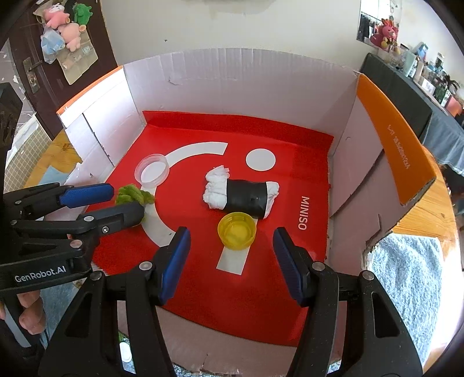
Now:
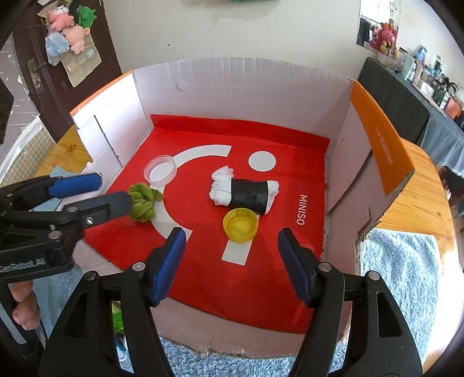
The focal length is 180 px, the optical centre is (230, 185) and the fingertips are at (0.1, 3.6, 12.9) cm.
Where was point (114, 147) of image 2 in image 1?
[105, 146]
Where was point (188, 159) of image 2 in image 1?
[181, 158]
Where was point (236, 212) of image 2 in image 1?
[232, 216]
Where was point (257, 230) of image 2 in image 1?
[255, 236]
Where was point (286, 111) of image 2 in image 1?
[287, 105]
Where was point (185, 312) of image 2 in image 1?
[178, 326]
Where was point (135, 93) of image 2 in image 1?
[126, 88]
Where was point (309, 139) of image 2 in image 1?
[311, 136]
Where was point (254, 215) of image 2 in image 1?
[251, 219]
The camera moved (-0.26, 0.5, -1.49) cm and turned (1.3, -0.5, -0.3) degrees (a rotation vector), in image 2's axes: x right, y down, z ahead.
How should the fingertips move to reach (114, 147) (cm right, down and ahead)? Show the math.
In image 1: (105, 146)
Lens distortion: too large to triangulate
Depth ≈ 20.1 cm
Right of the camera ≈ -15.6 cm
Down from the camera ≈ -5.1 cm
From the fingertips = (right, down, depth) - fingertips = (-15.6, -5.1, 20.1) - (0.1, 3.6, 12.9) = (-15.7, -8.7, 7.2) cm
Would the fingertips close on that exact spot? no
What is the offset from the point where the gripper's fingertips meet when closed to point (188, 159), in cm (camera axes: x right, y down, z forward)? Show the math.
In image 1: (181, 158)
Lens distortion: small
With the camera's turn undone = (181, 158) rotated by (-1.3, 0.5, 0.3) degrees = (183, 162)
Parallax in x = 183 - 188 = -5 px, too small to triangulate
Depth ≈ 21.9 cm
Right of the camera = (x - centre x) * depth / focal length = (188 - 230) * 21.9 / 180 = -5.1 cm
Down from the camera = (y - centre y) * depth / focal length = (159 - 185) * 21.9 / 180 = -3.2 cm
From the fingertips = (right, down, depth) - fingertips = (-5.1, -3.2, 21.9) - (0.1, 3.6, 12.9) = (-5.2, -6.8, 9.0) cm
Would the fingertips close on that exact spot? no
